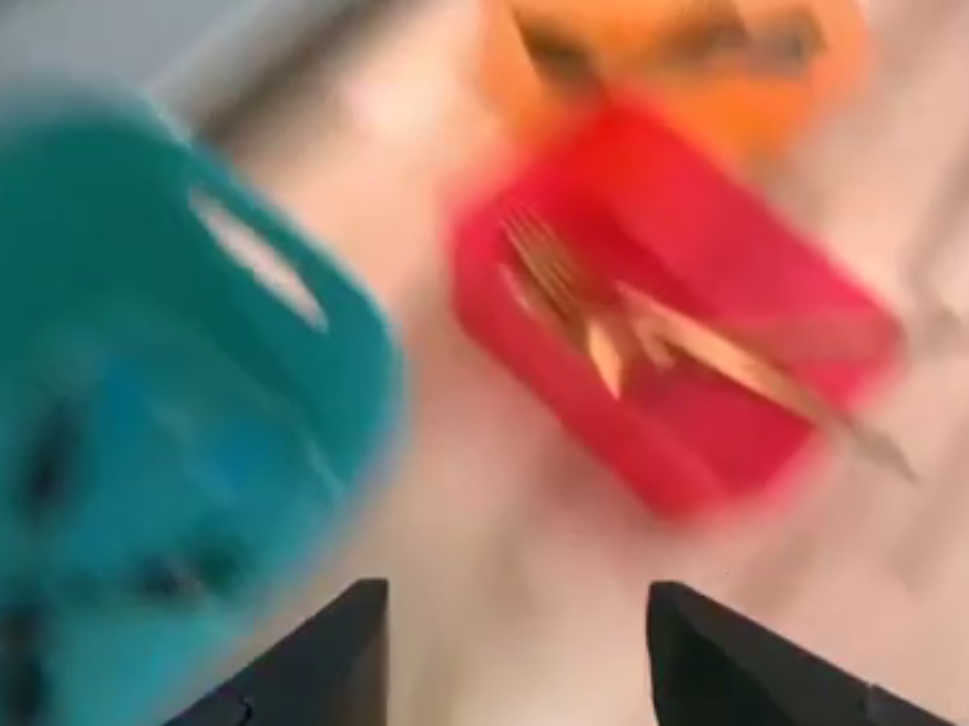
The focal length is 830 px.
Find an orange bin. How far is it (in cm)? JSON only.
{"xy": [737, 65], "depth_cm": 44.4}
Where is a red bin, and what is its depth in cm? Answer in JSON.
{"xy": [657, 219], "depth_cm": 42.3}
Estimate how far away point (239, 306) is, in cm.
35.4
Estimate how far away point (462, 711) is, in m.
0.352
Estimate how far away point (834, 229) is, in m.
0.459
